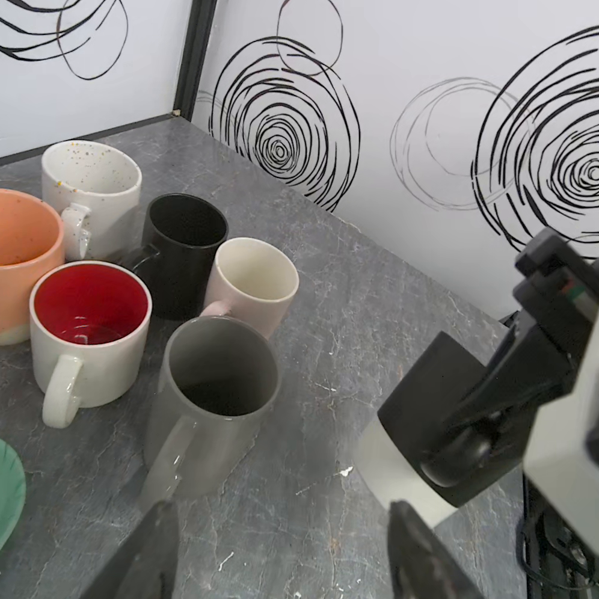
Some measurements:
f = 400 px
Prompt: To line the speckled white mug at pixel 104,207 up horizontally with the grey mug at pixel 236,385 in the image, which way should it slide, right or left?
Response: Right.

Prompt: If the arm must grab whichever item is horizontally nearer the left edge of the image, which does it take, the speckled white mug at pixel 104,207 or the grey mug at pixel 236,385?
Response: The speckled white mug.

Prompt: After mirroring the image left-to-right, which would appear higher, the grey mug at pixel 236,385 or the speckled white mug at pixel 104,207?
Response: The speckled white mug.

